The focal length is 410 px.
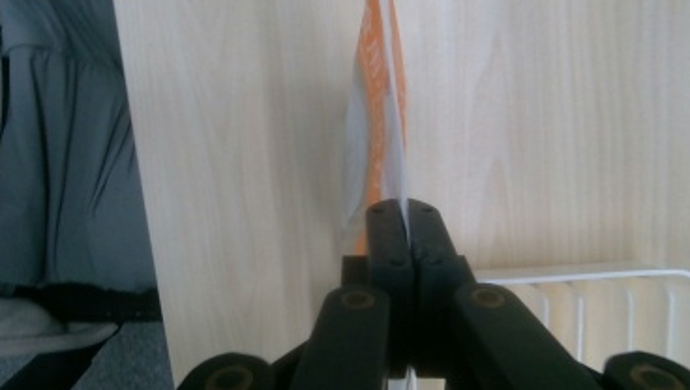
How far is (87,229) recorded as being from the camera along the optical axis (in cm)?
36.8

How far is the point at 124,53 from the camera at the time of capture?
28.8 cm

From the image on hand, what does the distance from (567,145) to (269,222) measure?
224 millimetres

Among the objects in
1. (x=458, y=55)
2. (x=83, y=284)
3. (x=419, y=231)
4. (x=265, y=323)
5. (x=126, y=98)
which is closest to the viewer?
(x=419, y=231)

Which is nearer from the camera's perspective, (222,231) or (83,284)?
(222,231)

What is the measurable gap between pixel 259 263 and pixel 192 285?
0.053 metres

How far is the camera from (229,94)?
29.0 centimetres

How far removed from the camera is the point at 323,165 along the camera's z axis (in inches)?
11.54

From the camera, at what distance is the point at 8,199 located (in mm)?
334

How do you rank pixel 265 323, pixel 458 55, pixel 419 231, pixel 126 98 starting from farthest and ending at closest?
pixel 126 98 → pixel 265 323 → pixel 458 55 → pixel 419 231

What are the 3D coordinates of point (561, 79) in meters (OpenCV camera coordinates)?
(0.155, -0.082, 0.285)

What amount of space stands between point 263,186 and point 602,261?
0.260 metres

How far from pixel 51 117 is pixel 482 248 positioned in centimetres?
36.0

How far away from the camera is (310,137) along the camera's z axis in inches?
11.48

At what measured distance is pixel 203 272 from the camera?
0.993 ft

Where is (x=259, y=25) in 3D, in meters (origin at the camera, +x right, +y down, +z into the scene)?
(-0.058, -0.117, 0.285)

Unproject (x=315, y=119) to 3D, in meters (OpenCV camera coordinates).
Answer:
(-0.020, -0.053, 0.290)

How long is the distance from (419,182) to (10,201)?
0.325 metres

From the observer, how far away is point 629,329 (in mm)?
275

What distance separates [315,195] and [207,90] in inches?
4.15

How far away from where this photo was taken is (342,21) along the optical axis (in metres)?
0.283

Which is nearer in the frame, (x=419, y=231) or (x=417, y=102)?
(x=419, y=231)

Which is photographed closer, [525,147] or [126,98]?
[525,147]
